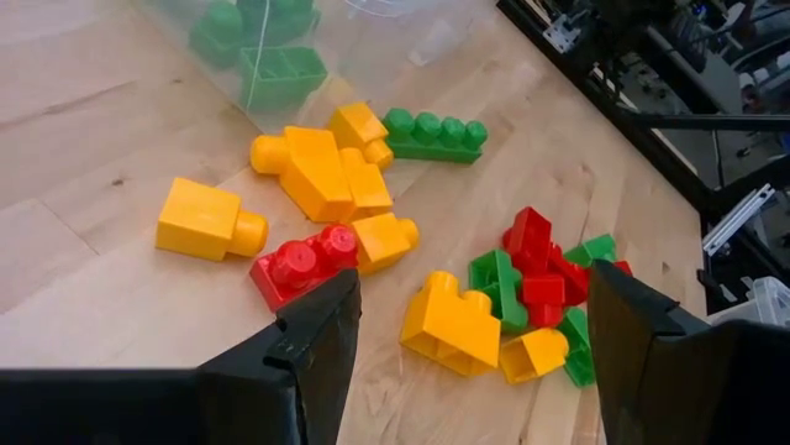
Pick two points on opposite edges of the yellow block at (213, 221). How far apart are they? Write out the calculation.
Actual span ≈ 4.1 cm
Edges: (203, 257), (223, 191)
Span in the image = √((223 − 203)² + (257 − 191)²) = 69 px
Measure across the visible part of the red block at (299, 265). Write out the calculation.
Actual span ≈ 6.8 cm
Edges: (258, 288), (353, 236)
Span in the image = √((353 − 258)² + (288 − 236)²) = 108 px
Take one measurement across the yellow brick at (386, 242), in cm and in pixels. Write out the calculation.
Actual span ≈ 3.6 cm
Edges: (381, 216), (391, 264)
Span in the image = √((391 − 381)² + (264 − 216)²) = 49 px
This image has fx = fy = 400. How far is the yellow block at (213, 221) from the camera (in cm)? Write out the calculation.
Distance from the camera = focal length × actual span / span in the image = 400 × 4.1 / 69 = 23.8 cm
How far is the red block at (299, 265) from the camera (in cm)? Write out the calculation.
Distance from the camera = focal length × actual span / span in the image = 400 × 6.8 / 108 = 25.2 cm
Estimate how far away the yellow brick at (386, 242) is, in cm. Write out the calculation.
Distance from the camera = focal length × actual span / span in the image = 400 × 3.6 / 49 = 29.4 cm
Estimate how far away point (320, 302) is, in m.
0.08
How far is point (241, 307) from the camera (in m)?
0.24
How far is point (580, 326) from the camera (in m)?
0.34
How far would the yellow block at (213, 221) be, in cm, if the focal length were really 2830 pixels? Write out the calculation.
Distance from the camera = focal length × actual span / span in the image = 2830 × 4.1 / 69 = 168.2 cm
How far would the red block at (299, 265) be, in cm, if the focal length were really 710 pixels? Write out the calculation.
Distance from the camera = focal length × actual span / span in the image = 710 × 6.8 / 108 = 44.7 cm
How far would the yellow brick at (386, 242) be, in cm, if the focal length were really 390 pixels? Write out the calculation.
Distance from the camera = focal length × actual span / span in the image = 390 × 3.6 / 49 = 28.7 cm
